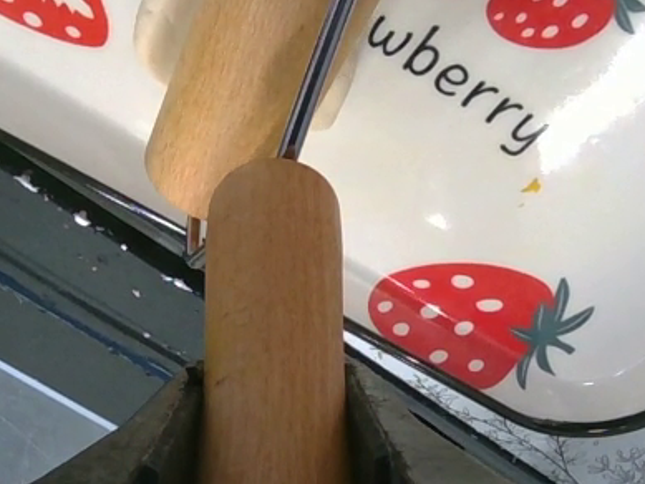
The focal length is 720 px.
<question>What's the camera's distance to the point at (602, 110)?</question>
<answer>That's 23.3 cm.</answer>
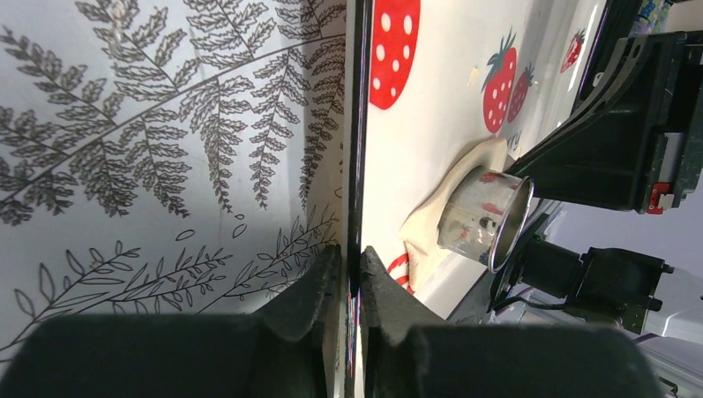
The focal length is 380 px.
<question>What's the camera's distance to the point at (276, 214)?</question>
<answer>That's 11.9 cm.</answer>
